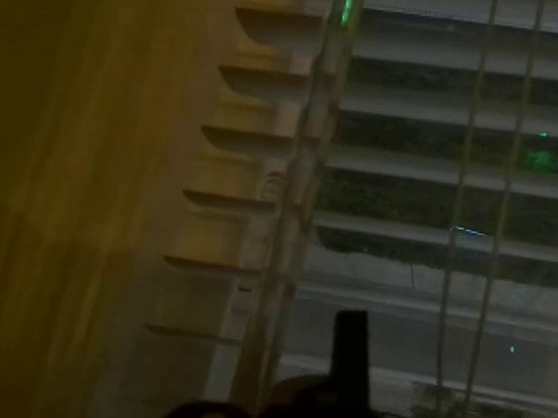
(1) Please give distance of the point at <520, 191> from the point at <72, 43>.
(A) 25 cm
(B) 13 cm
Solution: B
(2) Depth difference? the point at <227, 48> vs. the point at <70, 286>.
(A) 2 cm
(B) 3 cm
Solution: B
(3) Between the point at <158, 80> and the point at <450, 137>, what's the distance?
(A) 9 cm
(B) 2 cm
(C) 4 cm
(D) 18 cm
Solution: A
